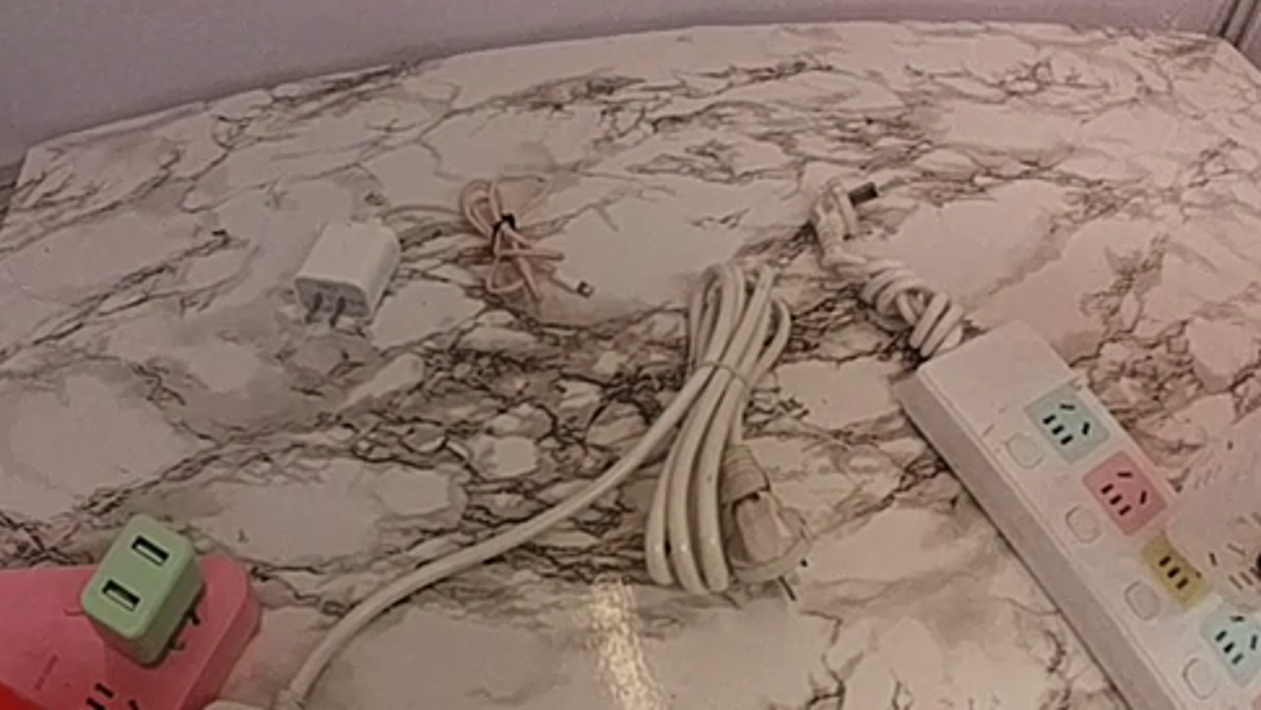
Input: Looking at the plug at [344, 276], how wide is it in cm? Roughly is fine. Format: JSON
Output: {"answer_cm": 5}
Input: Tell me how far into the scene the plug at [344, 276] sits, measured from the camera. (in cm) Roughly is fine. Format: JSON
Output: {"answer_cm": 41}
